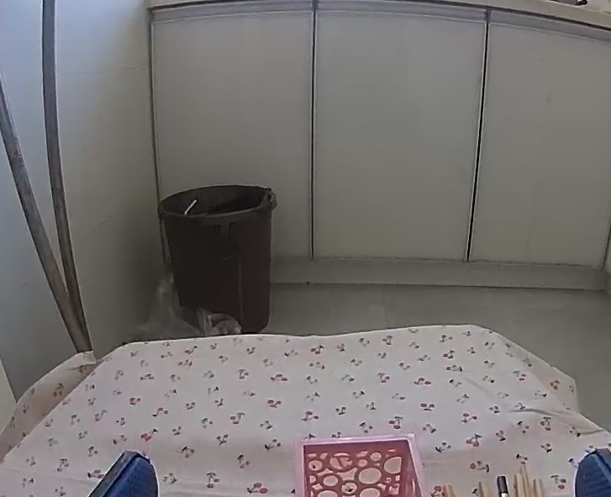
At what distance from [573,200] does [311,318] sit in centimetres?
73.8

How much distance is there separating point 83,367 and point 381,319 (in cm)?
76.2

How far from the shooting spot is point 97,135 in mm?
963

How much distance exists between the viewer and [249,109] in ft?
3.97

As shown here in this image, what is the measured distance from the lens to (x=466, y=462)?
40.3 centimetres

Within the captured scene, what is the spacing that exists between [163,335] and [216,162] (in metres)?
0.45

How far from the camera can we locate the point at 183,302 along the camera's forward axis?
1.10 meters

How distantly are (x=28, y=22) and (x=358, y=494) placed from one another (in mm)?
780

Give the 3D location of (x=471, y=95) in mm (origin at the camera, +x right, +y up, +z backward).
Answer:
(381, 372, -1152)

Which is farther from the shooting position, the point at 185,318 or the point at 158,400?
the point at 185,318

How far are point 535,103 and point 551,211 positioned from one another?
0.29 m

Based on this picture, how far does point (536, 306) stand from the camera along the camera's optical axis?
1.25 meters

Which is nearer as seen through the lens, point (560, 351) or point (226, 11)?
point (560, 351)

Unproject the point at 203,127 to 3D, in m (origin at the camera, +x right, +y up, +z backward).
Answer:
(-0.251, 0.298, -1.232)

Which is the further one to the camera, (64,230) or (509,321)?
(509,321)

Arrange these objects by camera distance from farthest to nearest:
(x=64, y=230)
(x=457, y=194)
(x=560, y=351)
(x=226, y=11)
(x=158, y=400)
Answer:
1. (x=457, y=194)
2. (x=226, y=11)
3. (x=560, y=351)
4. (x=64, y=230)
5. (x=158, y=400)

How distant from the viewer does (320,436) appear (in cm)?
44.3

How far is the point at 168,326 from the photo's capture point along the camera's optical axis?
1078 millimetres

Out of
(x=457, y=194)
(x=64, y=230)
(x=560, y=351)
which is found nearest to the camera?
(x=64, y=230)

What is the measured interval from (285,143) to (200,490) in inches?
37.52

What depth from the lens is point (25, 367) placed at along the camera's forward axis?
685mm

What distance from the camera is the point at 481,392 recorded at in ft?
1.62

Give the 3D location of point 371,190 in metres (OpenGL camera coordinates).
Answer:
(0.158, 0.143, -1.259)
